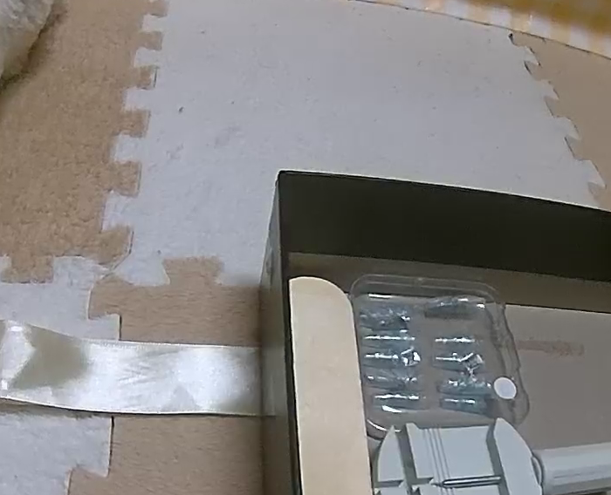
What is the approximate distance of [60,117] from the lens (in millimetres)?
350

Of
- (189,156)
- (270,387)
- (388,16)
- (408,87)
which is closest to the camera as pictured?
(270,387)

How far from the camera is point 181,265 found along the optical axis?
0.29 m

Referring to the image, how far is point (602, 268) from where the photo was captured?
287 mm

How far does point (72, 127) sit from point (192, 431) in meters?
0.20

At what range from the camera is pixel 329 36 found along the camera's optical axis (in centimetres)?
45.4

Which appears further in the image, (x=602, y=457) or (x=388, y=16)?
(x=388, y=16)

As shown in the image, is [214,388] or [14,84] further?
[14,84]

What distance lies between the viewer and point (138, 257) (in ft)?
0.95

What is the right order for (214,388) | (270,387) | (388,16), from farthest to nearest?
(388,16) > (214,388) > (270,387)

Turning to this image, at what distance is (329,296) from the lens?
268 mm

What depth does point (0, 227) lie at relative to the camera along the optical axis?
0.29 m

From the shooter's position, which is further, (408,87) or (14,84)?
(408,87)

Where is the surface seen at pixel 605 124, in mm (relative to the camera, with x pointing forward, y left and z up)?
(453, -224, 102)

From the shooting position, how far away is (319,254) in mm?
271

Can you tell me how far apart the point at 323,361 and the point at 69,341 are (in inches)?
3.95

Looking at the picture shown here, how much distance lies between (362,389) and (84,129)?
0.21 meters

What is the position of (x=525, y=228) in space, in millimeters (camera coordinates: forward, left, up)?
(267, -93, 10)

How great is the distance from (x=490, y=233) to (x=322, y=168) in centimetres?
11.3

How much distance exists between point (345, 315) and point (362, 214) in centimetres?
4.2

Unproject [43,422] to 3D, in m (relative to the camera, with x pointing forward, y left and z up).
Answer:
(0.227, 0.100, -0.064)

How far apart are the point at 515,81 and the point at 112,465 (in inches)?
15.36

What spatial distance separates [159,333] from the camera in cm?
26.3
